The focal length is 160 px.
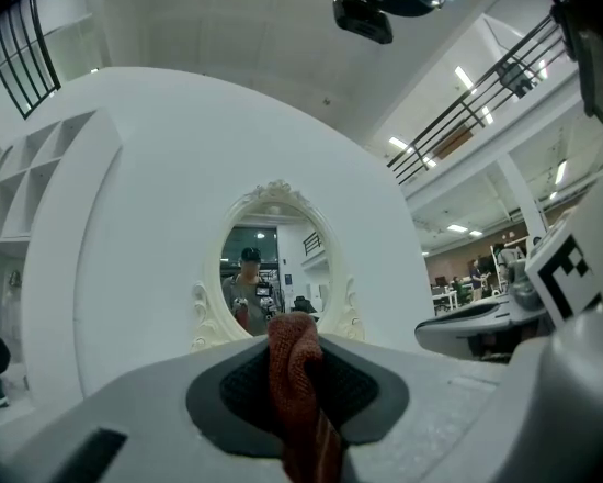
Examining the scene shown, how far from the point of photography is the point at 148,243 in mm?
474

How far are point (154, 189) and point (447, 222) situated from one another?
18.521ft

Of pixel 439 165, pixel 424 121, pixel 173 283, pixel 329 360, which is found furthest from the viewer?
pixel 424 121

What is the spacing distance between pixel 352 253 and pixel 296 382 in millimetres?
720

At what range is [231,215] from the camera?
0.617 m

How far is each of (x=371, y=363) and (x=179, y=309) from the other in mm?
609

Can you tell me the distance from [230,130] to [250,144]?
16.5 centimetres

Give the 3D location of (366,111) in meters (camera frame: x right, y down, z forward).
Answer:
(1.645, -3.281, 3.474)

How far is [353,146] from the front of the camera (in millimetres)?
1182

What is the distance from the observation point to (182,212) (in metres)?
0.563

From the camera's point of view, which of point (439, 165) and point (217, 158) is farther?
point (439, 165)

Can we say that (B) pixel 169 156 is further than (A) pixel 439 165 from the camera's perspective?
No

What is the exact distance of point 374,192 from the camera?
1.027 metres

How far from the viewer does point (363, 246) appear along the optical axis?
0.794 metres

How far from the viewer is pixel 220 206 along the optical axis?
0.628 meters

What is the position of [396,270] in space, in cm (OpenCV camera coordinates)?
(52.3, 15.4, 83.6)

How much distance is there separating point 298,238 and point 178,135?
851mm

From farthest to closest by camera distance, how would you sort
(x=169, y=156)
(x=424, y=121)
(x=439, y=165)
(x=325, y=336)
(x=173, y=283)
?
(x=424, y=121) > (x=439, y=165) > (x=169, y=156) > (x=173, y=283) > (x=325, y=336)

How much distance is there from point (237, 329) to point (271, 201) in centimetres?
52.0

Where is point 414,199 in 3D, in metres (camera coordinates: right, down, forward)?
(2.190, -0.841, 2.843)

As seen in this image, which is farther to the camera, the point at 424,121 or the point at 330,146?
the point at 424,121

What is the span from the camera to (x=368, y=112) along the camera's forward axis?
3467 millimetres

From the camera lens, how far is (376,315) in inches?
26.42
